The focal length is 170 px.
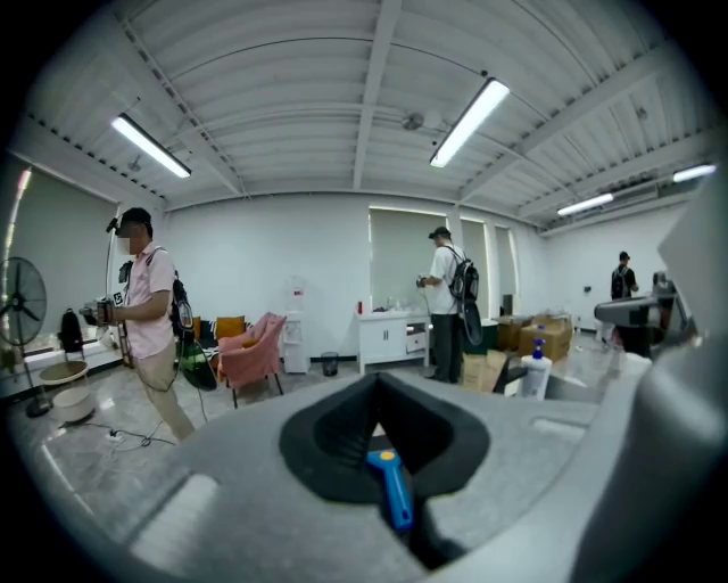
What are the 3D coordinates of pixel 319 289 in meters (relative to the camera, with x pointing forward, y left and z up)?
(2.506, 0.770, -0.019)

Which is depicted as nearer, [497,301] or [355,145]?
[355,145]

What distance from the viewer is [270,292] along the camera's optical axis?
237.0cm

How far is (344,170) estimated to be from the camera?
2.19 metres

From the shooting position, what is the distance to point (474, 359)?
12.14 inches

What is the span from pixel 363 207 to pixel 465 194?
1.78m

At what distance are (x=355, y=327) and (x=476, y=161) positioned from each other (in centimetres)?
301.2

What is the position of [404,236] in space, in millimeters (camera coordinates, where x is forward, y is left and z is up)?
(2843, -578, 896)

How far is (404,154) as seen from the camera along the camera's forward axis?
6.168ft

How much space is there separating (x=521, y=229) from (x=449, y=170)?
270.8 centimetres

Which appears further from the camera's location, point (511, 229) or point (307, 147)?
point (511, 229)

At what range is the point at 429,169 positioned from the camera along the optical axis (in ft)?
7.08

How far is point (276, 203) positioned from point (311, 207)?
58.5cm

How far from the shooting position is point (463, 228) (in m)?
3.09

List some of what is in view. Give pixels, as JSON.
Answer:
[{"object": "squeegee", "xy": [393, 489]}]

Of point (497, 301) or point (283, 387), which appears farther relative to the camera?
point (497, 301)

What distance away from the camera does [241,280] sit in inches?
90.21

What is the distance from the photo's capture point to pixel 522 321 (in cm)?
232.3
